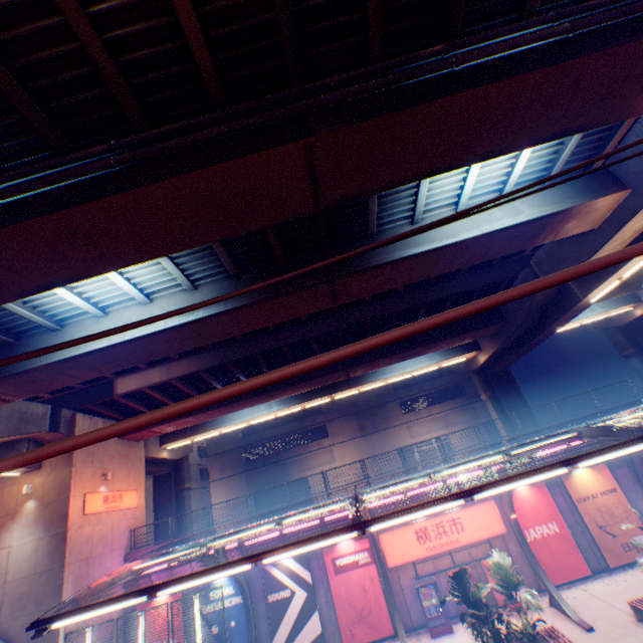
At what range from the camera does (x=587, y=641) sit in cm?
1194

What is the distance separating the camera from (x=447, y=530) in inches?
691

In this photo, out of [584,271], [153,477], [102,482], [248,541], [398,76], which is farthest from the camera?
[153,477]

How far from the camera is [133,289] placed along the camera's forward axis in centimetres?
1123

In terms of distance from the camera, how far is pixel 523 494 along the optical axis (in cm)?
1795

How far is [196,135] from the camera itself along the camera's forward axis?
22.0 feet

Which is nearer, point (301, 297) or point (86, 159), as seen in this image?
point (86, 159)

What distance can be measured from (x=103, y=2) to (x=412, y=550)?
911 inches

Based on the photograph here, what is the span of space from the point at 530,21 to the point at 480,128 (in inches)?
84.2

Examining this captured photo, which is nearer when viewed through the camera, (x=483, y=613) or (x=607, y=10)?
(x=607, y=10)

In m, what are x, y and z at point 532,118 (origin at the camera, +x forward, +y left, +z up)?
(7.87, -5.18, 4.98)

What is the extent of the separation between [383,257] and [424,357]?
17.2 metres

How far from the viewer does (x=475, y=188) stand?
11703 mm

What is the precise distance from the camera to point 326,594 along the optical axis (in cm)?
1725

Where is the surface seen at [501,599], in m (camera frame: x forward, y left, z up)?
(15.56, -8.73, -13.45)

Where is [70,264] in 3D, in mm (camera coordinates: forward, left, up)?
(8039, 6268, 1419)

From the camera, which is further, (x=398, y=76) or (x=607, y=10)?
(x=607, y=10)

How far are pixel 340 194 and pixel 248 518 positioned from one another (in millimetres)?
19225

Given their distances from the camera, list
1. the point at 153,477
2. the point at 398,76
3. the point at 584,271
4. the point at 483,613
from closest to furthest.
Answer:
the point at 584,271
the point at 398,76
the point at 483,613
the point at 153,477

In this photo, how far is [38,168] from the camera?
6.91 metres

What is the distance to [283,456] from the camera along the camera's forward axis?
39969 millimetres

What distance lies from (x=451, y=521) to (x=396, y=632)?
5954mm

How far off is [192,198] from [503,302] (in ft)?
25.4
